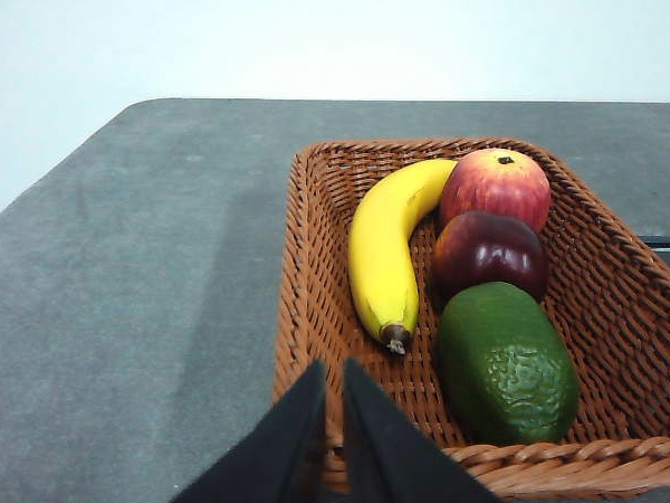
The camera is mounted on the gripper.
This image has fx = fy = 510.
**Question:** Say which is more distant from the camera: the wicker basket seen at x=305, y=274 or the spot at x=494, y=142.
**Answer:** the spot at x=494, y=142

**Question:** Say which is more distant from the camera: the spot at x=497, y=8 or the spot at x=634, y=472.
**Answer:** the spot at x=497, y=8

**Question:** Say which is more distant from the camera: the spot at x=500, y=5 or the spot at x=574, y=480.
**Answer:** the spot at x=500, y=5

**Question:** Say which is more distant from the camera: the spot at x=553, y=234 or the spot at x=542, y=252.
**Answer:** the spot at x=553, y=234

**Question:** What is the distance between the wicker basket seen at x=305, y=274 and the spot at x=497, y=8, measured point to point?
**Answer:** 55.5 cm

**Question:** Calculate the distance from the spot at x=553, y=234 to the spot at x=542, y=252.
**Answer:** 6.8 cm

